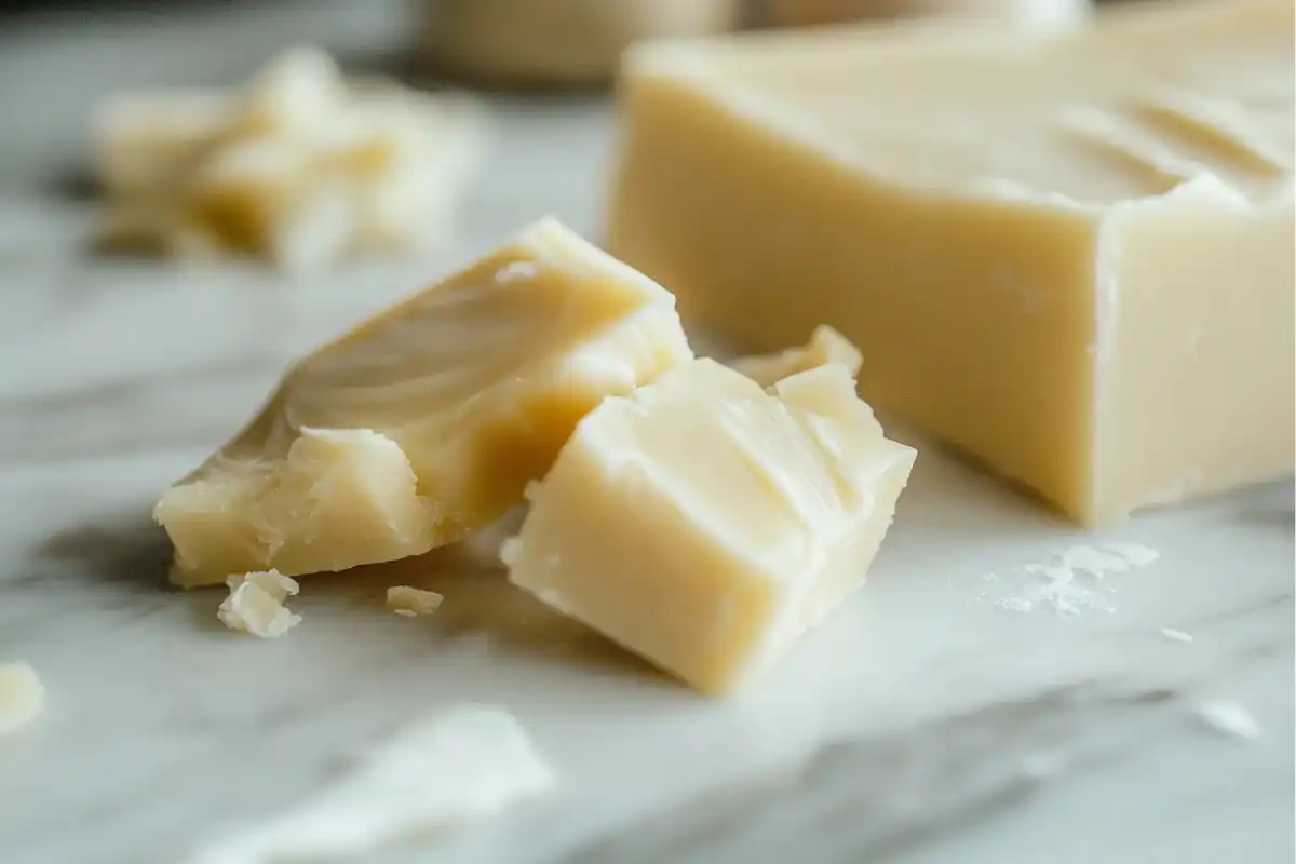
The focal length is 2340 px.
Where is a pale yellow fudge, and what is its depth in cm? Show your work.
Pixel: (427, 415)
Edge pixels: (174, 566), (652, 283)
Apparent span = sqrt((652 - 174)^2 + (566 - 283)^2) = 555 px
Physical span: about 5.0 cm
Distance = focal length * physical span / apparent span = 2340 * 5.0 / 555 = 21.1 cm
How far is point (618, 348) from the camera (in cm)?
21.0
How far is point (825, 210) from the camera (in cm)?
25.1
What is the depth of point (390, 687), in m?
0.200
